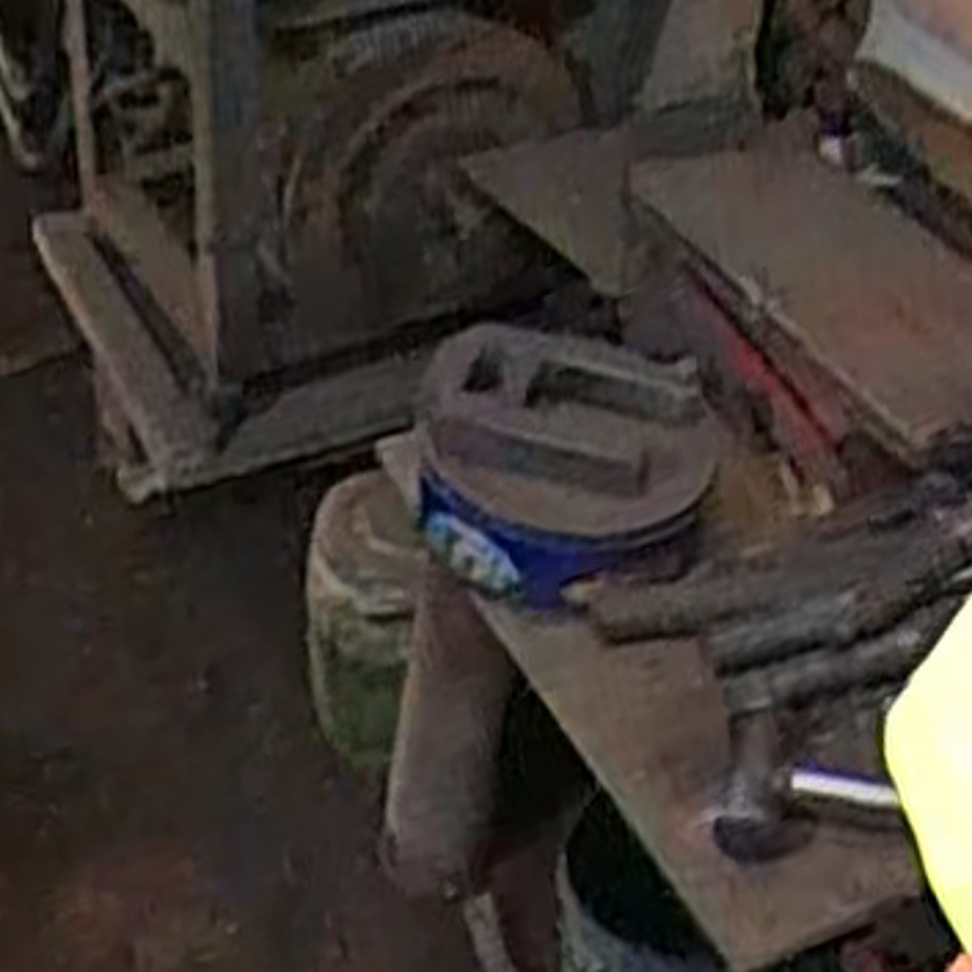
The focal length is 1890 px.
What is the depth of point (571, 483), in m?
1.139
